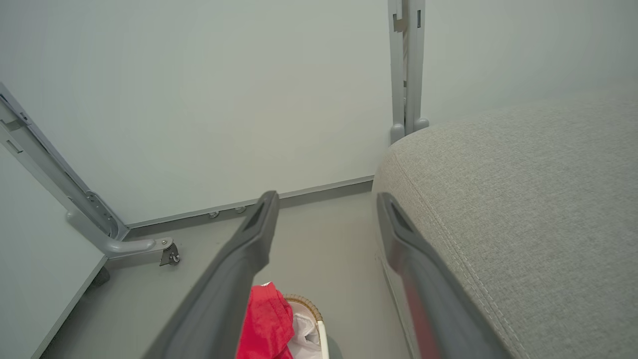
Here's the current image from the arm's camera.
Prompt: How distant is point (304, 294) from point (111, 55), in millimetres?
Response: 736 mm

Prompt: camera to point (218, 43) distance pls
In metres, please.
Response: 0.553 m

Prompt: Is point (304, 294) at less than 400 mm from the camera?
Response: no

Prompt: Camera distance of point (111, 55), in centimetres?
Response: 55.1 cm

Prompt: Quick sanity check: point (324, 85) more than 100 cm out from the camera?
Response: no

